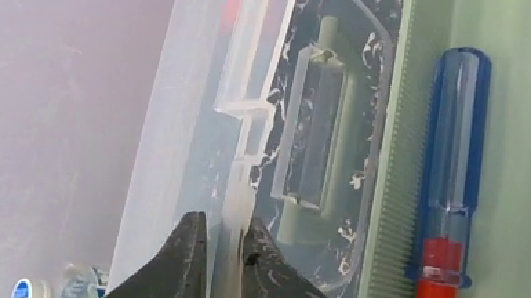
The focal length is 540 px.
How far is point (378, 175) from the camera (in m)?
0.263
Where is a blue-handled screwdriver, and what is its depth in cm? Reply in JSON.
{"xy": [451, 184], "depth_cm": 27.7}
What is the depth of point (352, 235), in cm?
26.9
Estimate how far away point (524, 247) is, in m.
0.269
